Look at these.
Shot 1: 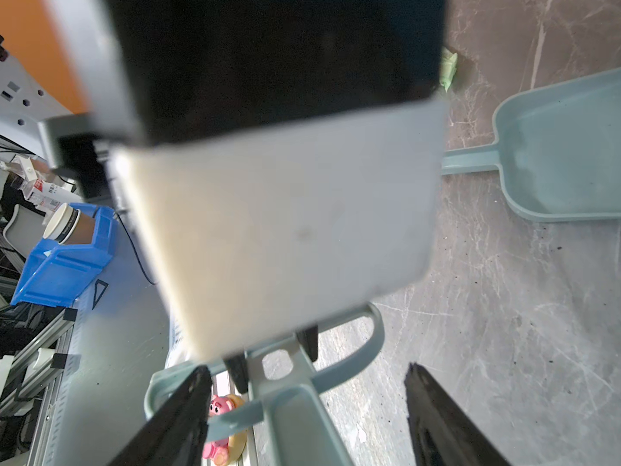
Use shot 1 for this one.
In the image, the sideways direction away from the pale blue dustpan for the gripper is left.
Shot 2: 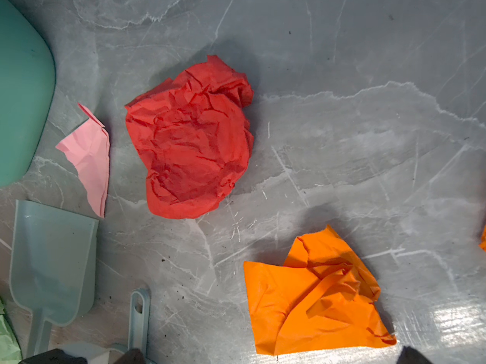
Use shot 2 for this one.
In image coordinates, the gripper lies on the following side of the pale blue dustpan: right.
